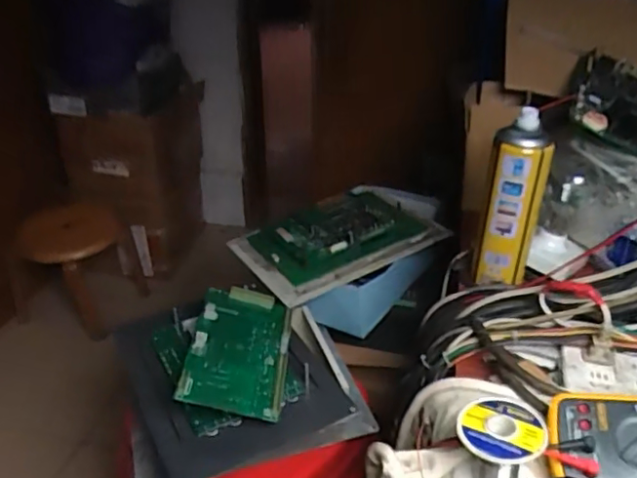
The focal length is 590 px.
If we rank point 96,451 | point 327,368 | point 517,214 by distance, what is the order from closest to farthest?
point 517,214, point 327,368, point 96,451

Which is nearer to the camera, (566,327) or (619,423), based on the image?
(619,423)

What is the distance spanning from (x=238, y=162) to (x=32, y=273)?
717 millimetres

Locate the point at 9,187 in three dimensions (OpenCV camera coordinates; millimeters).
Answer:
(-734, -122, 1427)

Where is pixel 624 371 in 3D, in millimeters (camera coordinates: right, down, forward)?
(296, 128, 564)

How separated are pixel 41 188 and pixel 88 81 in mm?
307

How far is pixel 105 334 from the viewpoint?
5.148 feet

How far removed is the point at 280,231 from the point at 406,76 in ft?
2.45

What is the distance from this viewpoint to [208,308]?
0.77 meters

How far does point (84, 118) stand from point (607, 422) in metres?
1.37

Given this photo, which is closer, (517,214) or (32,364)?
(517,214)

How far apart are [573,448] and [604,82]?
567 mm

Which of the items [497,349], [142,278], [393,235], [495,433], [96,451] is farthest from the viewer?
[142,278]

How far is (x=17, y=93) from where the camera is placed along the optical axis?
4.444 feet

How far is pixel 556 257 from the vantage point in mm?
734

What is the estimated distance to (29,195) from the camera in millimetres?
1483

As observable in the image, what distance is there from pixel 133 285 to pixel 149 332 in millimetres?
978

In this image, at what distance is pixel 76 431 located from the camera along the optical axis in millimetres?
1457

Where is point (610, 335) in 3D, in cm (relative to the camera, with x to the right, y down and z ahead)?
(28.5, 9.4, 57.1)

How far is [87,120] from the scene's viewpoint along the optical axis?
147.4 centimetres

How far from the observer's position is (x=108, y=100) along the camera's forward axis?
143.7 centimetres

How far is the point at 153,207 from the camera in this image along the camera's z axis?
165.2cm

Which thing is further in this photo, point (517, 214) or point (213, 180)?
point (213, 180)
